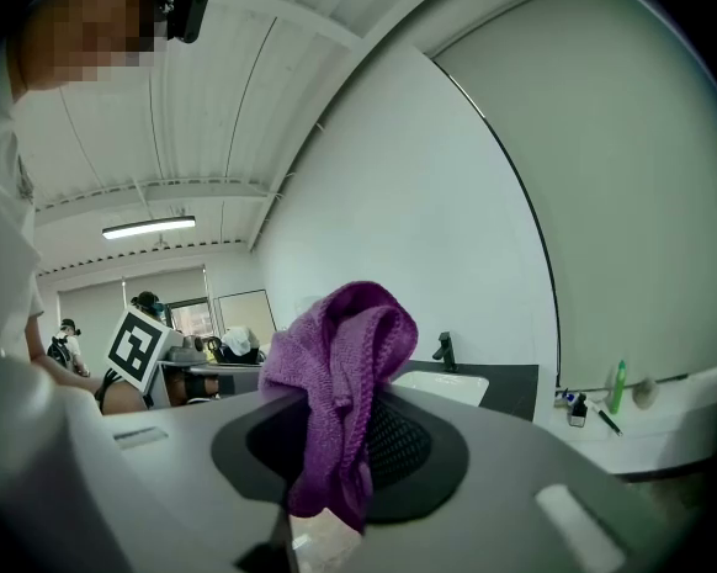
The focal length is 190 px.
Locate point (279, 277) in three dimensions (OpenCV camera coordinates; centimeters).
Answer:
(-128.8, -14.3, 285.9)

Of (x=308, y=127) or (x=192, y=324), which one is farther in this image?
(x=192, y=324)

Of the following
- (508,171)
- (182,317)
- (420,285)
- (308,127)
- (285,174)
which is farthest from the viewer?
(182,317)

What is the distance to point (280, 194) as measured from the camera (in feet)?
7.456

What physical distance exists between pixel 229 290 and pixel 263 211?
192.4 centimetres

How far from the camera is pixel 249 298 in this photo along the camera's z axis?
345.8cm

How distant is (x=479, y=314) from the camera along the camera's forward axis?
787 millimetres

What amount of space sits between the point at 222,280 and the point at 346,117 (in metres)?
3.695

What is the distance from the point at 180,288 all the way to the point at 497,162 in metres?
5.064

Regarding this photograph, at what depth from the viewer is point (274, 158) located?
181.8 centimetres

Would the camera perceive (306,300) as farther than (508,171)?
Yes

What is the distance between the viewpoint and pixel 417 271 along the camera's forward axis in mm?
1023

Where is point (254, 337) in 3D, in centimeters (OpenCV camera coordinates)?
(-141.4, 68.9, 226.9)

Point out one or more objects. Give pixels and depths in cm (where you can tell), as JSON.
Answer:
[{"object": "cloth", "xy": [338, 396]}, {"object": "faucet", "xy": [447, 349], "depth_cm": 83.6}]

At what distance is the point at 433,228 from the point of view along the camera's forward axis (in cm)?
90.6

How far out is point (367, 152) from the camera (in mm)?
1131

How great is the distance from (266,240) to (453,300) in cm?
322.6

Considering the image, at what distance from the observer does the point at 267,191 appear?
7.094ft
